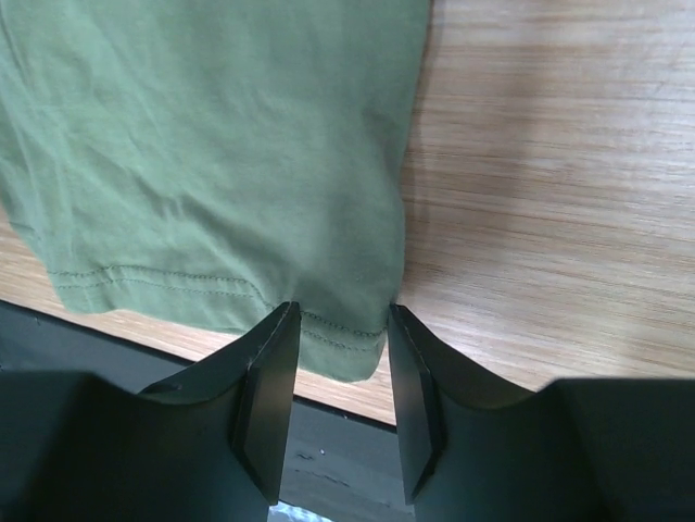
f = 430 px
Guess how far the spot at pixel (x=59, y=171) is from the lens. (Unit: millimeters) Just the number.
185
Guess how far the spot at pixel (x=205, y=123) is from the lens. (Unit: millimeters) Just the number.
144
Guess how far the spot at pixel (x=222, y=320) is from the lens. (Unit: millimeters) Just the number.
186
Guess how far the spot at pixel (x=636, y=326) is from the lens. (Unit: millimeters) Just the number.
128
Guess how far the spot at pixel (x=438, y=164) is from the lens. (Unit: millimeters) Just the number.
125
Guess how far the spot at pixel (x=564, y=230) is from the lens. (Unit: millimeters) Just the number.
121
